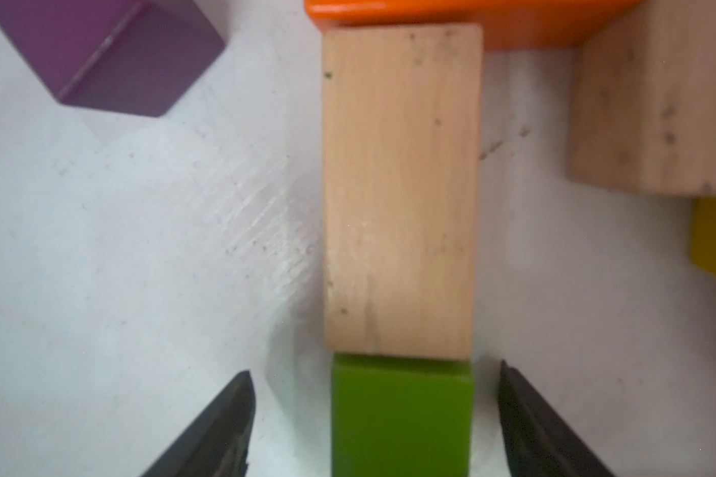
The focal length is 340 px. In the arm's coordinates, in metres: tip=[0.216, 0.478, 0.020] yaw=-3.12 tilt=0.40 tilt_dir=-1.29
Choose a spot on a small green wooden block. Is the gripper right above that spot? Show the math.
Small green wooden block: at (401, 401)
Going straight down, the gripper lands at: (383, 389)
Offset right in the picture ≈ 0.006 m
Offset up in the picture ≈ 0.013 m (measured in the arm's xy plane; from this camera angle, the point appears below the landing spot)
Picture right, in the arm's axes = (cos(yaw), sin(yaw)) = (cos(-3.12), sin(-3.12)) = (-1.000, -0.022)
Picture up, in the arm's axes = (-sin(yaw), cos(yaw)) = (0.022, -1.000)
Move = offset right · picture right + offset up · picture up = 0.006 · (-1.000, -0.022) + 0.013 · (0.022, -1.000) = (-0.006, -0.013) m
New position = tip + move = (0.216, 0.478) + (-0.006, -0.013) = (0.210, 0.465) m
Distance to move = √((-0.006)² + (-0.013)²) = 0.014 m
Lined up (within 0.02 m)? 0.014 < 0.02, so yes
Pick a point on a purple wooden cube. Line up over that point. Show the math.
Purple wooden cube: at (96, 13)
Going straight down, the gripper lands at: (383, 389)
Offset right in the picture ≈ -0.056 m
Offset up in the picture ≈ 0.085 m
Picture right, in the arm's axes = (cos(yaw), sin(yaw)) = (cos(-3.12), sin(-3.12)) = (-1.000, -0.022)
Picture up, in the arm's axes = (-sin(yaw), cos(yaw)) = (0.022, -1.000)
Move = offset right · picture right + offset up · picture up = -0.056 · (-1.000, -0.022) + 0.085 · (0.022, -1.000) = (0.058, -0.084) m
New position = tip + move = (0.216, 0.478) + (0.058, -0.084) = (0.274, 0.394) m
Distance to move = √(0.058² + (-0.084)²) = 0.102 m
Lined up already (within 0.02 m)? 0.102 ≥ 0.02, so no
